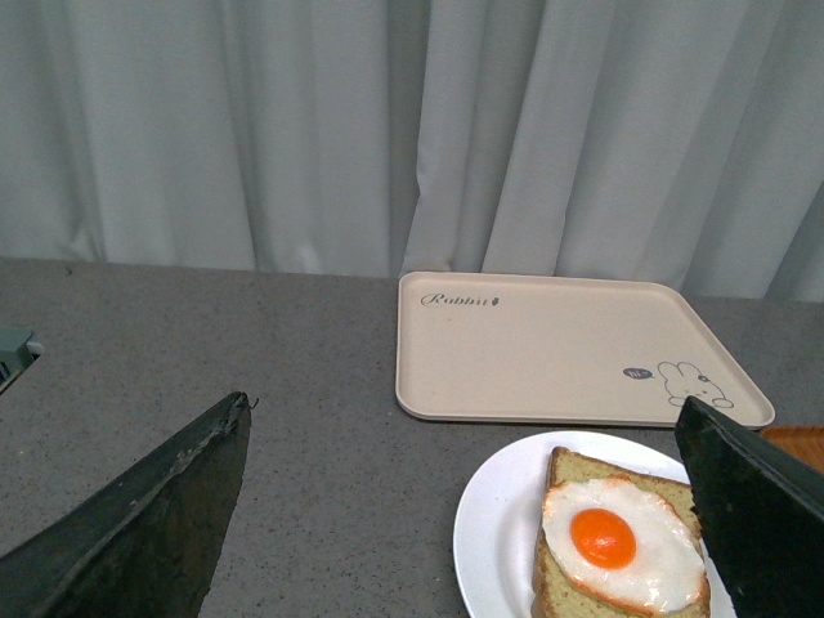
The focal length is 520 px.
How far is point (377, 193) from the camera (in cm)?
63.4
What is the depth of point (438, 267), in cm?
69.5
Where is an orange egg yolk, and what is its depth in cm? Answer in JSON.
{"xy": [601, 534], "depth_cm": 34.7}
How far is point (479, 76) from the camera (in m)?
0.561
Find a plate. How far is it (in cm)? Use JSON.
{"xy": [496, 520], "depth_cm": 37.3}
